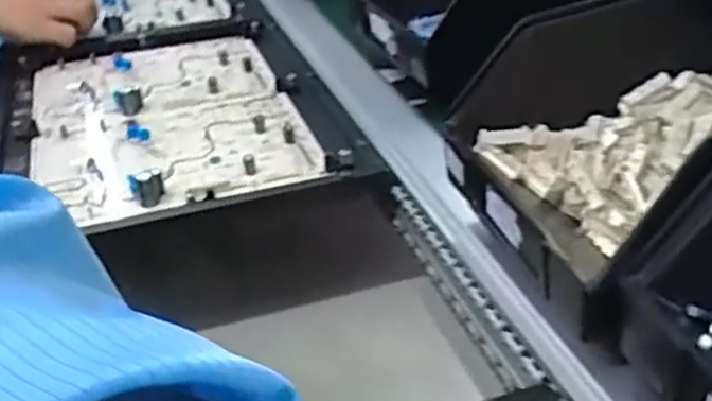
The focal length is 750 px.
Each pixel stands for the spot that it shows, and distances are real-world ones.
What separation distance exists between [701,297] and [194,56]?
0.539 m

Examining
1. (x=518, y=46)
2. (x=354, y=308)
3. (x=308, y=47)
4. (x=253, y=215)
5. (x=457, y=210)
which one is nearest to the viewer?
(x=518, y=46)

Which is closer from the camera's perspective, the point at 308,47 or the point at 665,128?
the point at 665,128

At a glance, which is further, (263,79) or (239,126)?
(263,79)

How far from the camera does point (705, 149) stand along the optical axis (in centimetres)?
28.0

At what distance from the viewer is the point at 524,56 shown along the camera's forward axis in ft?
1.334

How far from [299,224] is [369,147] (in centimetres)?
13.1

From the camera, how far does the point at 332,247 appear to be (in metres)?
0.641

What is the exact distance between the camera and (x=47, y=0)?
0.697m

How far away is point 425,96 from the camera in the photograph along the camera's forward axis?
23.18 inches

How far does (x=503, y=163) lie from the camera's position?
1.316 ft

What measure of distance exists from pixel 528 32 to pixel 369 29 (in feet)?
0.775

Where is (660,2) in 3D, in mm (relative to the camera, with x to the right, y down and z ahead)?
(165, -107, 409)

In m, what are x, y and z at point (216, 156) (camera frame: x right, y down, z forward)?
(-0.101, -0.032, 0.548)

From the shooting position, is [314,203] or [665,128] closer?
[665,128]

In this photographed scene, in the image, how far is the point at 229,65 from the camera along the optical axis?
0.690 metres

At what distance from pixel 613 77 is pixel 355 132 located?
0.200 metres

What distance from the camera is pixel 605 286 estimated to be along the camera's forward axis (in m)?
0.296

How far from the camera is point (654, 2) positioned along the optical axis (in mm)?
408

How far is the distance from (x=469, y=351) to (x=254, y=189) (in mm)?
185

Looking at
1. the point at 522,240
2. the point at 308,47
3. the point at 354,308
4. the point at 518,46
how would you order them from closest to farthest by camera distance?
the point at 522,240, the point at 518,46, the point at 354,308, the point at 308,47

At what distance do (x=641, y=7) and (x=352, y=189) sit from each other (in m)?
0.250

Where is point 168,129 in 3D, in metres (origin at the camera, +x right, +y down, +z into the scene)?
(-0.146, -0.055, 0.589)
